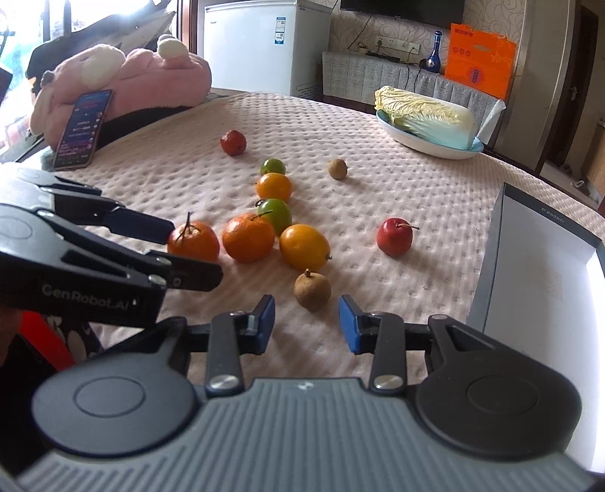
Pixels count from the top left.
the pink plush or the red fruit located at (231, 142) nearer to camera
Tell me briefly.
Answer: Closer: the red fruit
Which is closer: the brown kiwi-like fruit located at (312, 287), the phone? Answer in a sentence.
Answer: The nearer one is the brown kiwi-like fruit.
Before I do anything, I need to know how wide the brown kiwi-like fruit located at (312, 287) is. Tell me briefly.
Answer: Probably around 2.4 centimeters.
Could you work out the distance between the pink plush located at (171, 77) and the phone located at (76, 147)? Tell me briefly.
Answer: Best guess: 20.7 centimeters.
